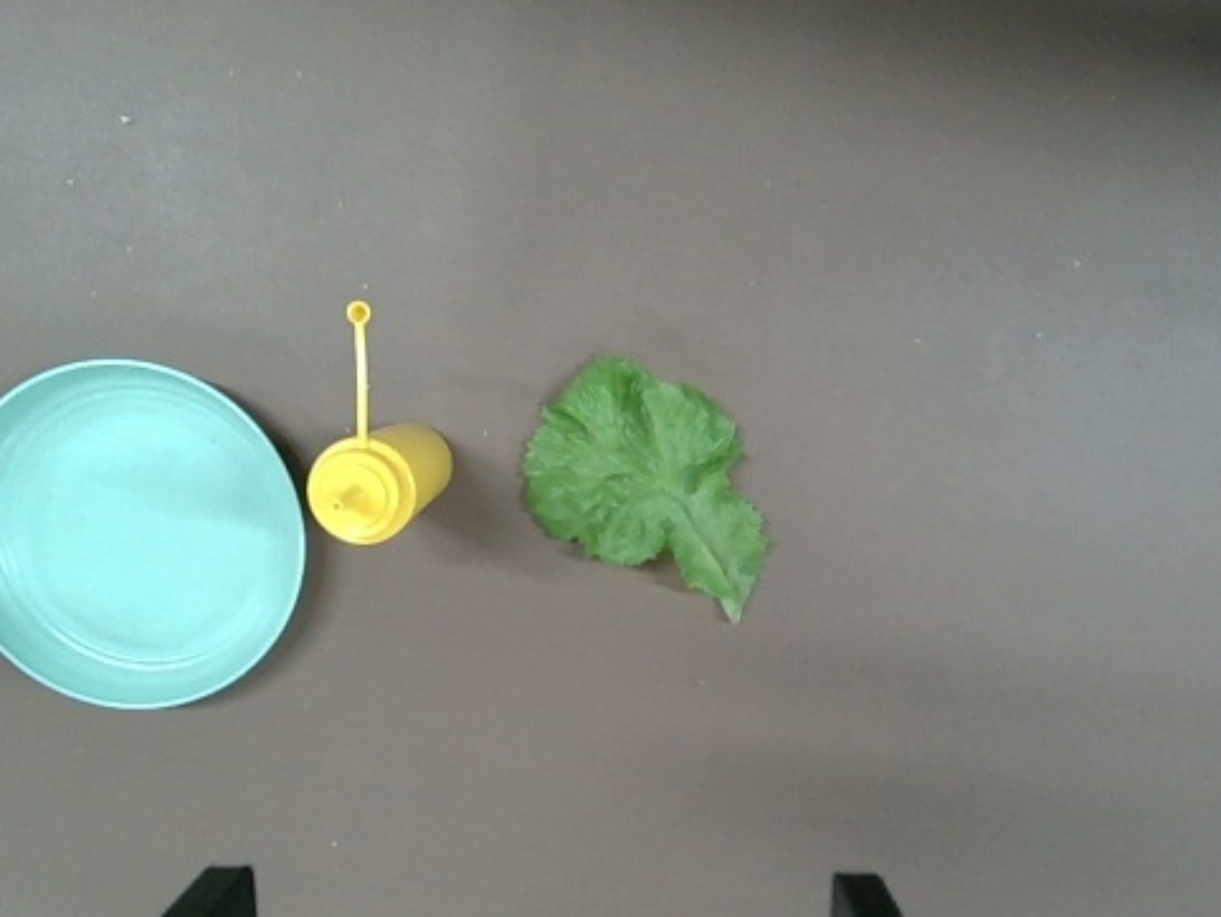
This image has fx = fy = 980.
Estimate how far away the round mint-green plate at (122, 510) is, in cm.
56.0
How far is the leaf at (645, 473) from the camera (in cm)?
55.8
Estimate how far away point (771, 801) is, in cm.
60.1
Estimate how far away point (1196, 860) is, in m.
0.61
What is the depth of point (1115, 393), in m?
0.57
